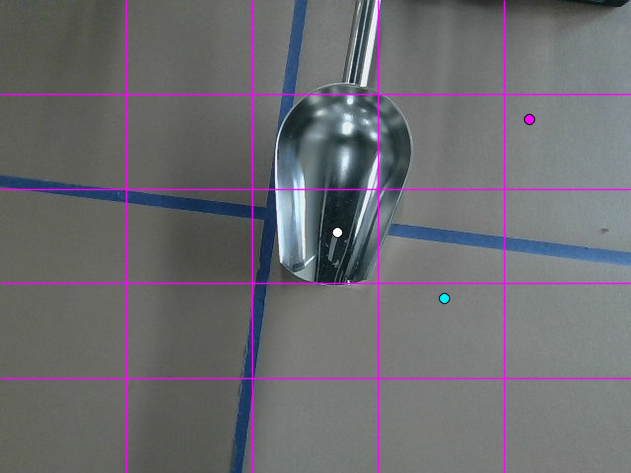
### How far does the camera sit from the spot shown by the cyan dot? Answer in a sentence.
The depth at the spot shown by the cyan dot is 35.5 centimetres.

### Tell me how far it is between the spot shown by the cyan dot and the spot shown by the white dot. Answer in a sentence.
The spot shown by the cyan dot and the spot shown by the white dot sit about 9.9 centimetres from each other.

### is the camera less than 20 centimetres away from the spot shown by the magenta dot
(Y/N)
N

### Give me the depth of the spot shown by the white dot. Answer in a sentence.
The estimated depth of the spot shown by the white dot from the camera is 33.8 centimetres.

